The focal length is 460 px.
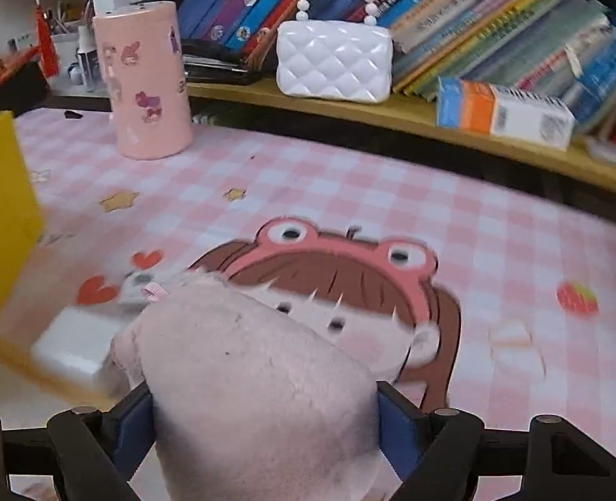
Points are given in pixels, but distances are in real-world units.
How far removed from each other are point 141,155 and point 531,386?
422 millimetres

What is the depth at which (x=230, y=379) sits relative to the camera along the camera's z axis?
4.52 inches

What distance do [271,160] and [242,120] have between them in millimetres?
136

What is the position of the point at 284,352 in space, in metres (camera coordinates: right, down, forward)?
(-0.006, 0.027, 0.121)

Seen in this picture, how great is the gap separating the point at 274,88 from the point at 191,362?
1.508ft

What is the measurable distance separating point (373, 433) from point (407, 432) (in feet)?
0.061

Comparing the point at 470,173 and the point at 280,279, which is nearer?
the point at 280,279

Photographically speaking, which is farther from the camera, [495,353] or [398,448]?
[495,353]

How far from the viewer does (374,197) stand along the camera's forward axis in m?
0.413

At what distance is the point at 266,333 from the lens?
0.413 feet

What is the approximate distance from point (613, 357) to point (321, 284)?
0.717 feet

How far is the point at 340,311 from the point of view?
0.302 metres

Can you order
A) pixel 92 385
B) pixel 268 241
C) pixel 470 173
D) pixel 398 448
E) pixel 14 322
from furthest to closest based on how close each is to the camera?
1. pixel 470 173
2. pixel 268 241
3. pixel 14 322
4. pixel 92 385
5. pixel 398 448

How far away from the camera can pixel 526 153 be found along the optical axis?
42.5cm

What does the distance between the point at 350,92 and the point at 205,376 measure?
1.384ft

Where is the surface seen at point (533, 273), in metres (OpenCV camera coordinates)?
(0.178, 0.016, 0.337)

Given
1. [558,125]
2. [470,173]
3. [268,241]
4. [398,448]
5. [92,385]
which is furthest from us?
[470,173]

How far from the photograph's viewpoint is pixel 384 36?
44.2 cm

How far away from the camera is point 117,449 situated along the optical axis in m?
0.090

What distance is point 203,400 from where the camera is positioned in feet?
0.368

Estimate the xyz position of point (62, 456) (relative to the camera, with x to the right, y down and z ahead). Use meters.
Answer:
(-0.042, 0.036, 0.067)

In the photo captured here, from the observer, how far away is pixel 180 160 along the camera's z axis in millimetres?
468
